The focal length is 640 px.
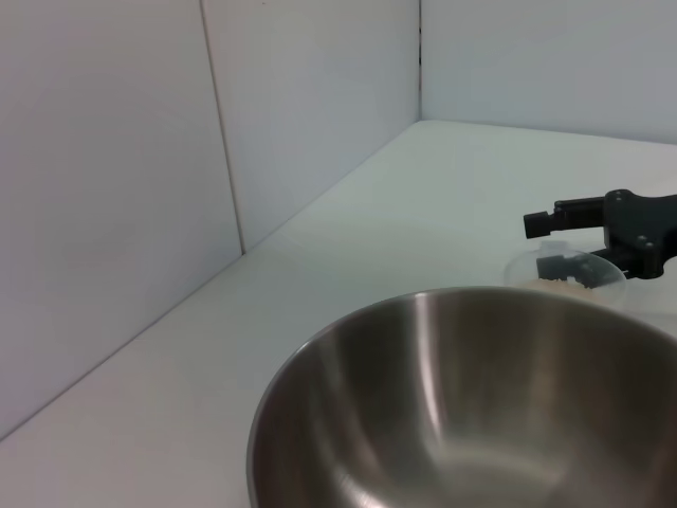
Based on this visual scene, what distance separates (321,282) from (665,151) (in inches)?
17.07

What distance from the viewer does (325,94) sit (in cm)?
66.0

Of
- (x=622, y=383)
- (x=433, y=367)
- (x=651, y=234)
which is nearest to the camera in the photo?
(x=622, y=383)

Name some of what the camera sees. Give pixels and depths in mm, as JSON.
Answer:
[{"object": "cup", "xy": [561, 272], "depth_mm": 433}]

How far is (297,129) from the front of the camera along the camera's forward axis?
0.632 m

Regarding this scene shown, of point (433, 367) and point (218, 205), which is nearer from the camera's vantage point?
point (433, 367)

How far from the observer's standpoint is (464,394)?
376 mm

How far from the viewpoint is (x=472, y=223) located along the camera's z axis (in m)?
0.615

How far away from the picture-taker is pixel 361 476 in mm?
349

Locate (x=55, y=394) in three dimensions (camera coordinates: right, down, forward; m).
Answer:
(-0.192, 0.096, 0.453)

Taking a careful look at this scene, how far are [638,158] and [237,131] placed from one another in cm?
44.2

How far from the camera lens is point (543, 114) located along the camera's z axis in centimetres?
79.5

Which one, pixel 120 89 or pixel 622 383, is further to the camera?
pixel 120 89

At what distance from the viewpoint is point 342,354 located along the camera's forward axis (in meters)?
0.342

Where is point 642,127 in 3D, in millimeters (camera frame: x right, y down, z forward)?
(356, -148, 745)

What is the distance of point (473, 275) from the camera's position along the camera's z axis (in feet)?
1.770

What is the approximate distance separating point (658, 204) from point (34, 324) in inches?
16.63

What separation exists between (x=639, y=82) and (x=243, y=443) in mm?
597
